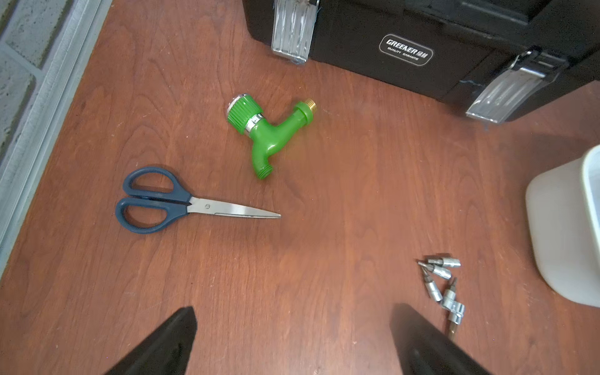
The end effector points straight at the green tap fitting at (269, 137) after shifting 0.028 m to the left and 0.035 m up.
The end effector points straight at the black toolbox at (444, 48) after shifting 0.162 m to the right and 0.116 m up.
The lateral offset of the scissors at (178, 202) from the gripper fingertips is 0.126 m to the left.
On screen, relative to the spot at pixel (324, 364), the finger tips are higher.
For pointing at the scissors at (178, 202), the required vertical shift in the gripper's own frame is down.
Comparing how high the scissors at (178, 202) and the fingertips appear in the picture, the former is higher.
